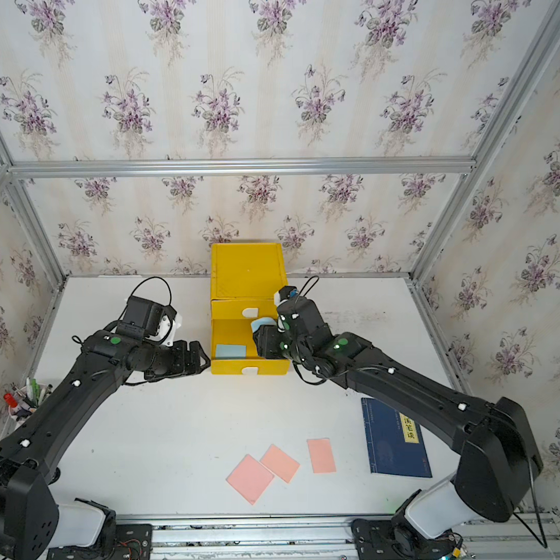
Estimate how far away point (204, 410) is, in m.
0.934
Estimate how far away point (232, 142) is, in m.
0.952
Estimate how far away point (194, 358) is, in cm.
71.4
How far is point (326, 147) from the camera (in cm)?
95.5
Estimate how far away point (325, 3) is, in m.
0.744
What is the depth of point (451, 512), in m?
0.550
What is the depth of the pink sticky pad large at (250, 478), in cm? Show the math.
Physical size ≈ 8.1 cm
Opposite edges: (236, 492), (263, 465)
Size in pixels = √((263 - 236)² + (492 - 465)²) = 38 px
Focal length ≈ 380 px
Distance = focal length · physical size / size in pixels = 380 · 8.1 / 38 = 81.0 cm
